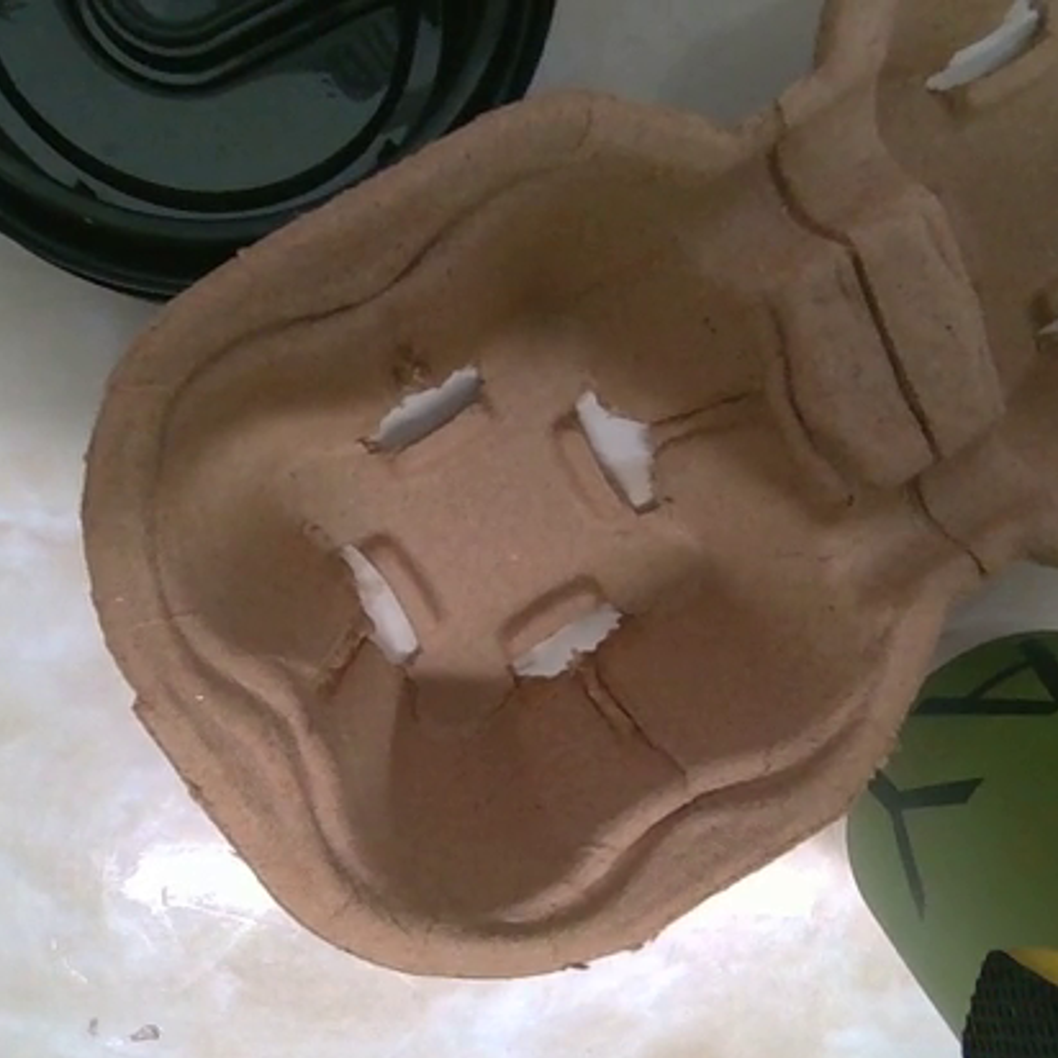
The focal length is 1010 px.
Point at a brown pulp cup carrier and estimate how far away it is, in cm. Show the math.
Position in the image: (823, 301)
Edge pixels: (552, 95), (923, 671)
Size in the image = √((923 - 552)² + (671 - 95)²) = 685 px
True size ≈ 9.1 cm
Distance from the camera = focal length × true size / size in the image = 1010 × 9.1 / 685 = 13.4 cm
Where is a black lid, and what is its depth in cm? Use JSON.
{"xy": [132, 139], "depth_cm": 13.6}
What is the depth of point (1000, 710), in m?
0.163
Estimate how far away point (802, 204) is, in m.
0.130
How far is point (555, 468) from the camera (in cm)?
17.1
